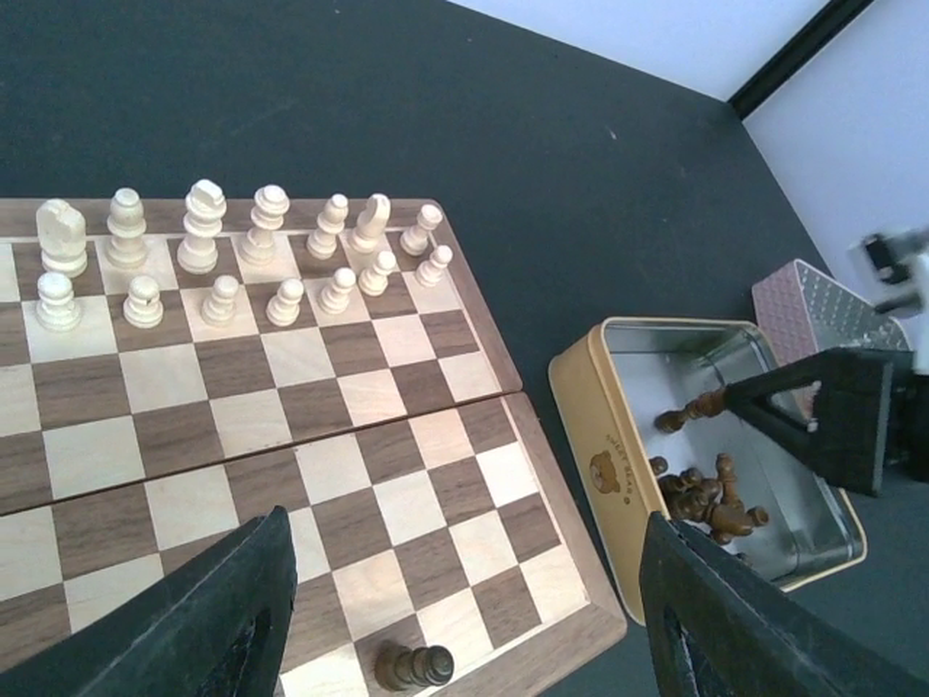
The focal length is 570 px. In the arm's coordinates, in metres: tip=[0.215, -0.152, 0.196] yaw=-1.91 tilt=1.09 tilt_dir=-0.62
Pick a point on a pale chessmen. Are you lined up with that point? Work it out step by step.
Pale chessmen: pixel (127, 253)
Where the gripper would land if lowered vertically: (265, 640)
Error right in the picture ≈ -0.095 m
Error up in the picture ≈ 0.152 m
Picture right, in the arm's axes = (cos(yaw), sin(yaw)) = (cos(-1.91), sin(-1.91)) = (-0.333, -0.943)
Picture up, in the arm's axes = (-sin(yaw), cos(yaw)) = (0.943, -0.333)
Move = error right · picture right + error up · picture up = -0.095 · (-0.333, -0.943) + 0.152 · (0.943, -0.333) = (0.175, 0.039) m
New position = tip + move = (0.215, -0.152) + (0.175, 0.039) = (0.390, -0.113) m
Length of the move = √(0.175² + 0.039²) = 0.179 m
Lined up (within 0.02 m)? 0.179 ≥ 0.02, so no
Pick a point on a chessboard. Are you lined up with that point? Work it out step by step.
Chessboard: pixel (437, 529)
Where the gripper would land if lowered vertically: (265, 640)
Error right in the picture ≈ 0.071 m
Error up in the picture ≈ 0.054 m
Picture right, in the arm's axes = (cos(yaw), sin(yaw)) = (cos(-1.91), sin(-1.91)) = (-0.333, -0.943)
Picture up, in the arm's axes = (-sin(yaw), cos(yaw)) = (0.943, -0.333)
Move = error right · picture right + error up · picture up = 0.071 · (-0.333, -0.943) + 0.054 · (0.943, -0.333) = (0.027, -0.085) m
New position = tip + move = (0.215, -0.152) + (0.027, -0.085) = (0.242, -0.237) m
Length of the move = √(0.027² + (-0.085)²) = 0.089 m
Lined up (within 0.02 m)? 0.089 ≥ 0.02, so no
